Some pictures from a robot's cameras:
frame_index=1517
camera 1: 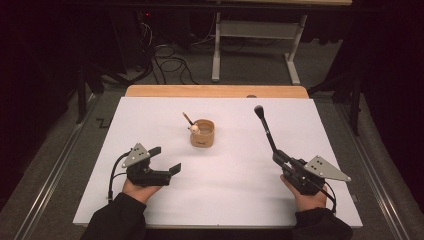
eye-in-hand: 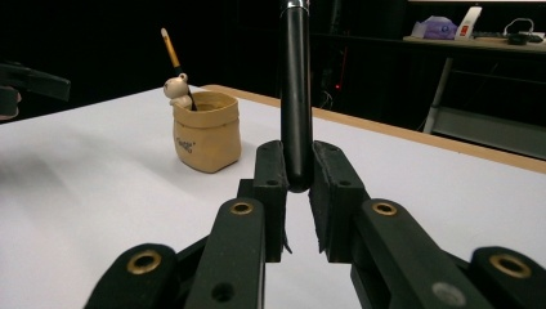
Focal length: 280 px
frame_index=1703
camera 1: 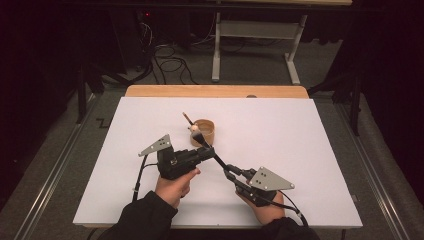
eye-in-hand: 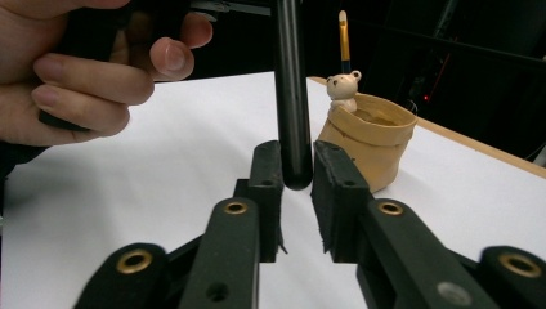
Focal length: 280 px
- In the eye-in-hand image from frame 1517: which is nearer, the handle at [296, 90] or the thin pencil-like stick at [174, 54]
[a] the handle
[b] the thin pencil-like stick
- a
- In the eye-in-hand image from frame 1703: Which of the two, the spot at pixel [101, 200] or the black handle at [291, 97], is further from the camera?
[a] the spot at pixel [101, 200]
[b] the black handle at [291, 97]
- a
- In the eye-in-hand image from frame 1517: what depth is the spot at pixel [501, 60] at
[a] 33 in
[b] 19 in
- a
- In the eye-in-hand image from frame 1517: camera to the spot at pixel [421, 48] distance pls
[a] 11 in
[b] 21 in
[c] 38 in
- c
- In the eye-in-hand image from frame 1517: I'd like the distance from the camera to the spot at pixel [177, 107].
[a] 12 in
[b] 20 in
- a
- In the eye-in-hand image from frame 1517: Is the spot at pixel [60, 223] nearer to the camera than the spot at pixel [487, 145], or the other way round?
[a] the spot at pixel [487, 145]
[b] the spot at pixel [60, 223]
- b
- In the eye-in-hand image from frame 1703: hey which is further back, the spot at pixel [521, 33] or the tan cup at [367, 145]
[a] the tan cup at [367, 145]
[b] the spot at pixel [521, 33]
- b
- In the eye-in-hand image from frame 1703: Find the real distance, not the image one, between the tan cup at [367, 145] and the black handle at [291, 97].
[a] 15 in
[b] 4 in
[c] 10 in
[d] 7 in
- d
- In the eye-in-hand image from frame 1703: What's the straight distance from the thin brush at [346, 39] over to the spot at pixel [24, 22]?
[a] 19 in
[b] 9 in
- b
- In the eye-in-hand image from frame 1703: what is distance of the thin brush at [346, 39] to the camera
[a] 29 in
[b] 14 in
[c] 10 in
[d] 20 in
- c
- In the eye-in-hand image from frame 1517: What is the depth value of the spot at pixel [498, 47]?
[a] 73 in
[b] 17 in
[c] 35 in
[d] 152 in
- c
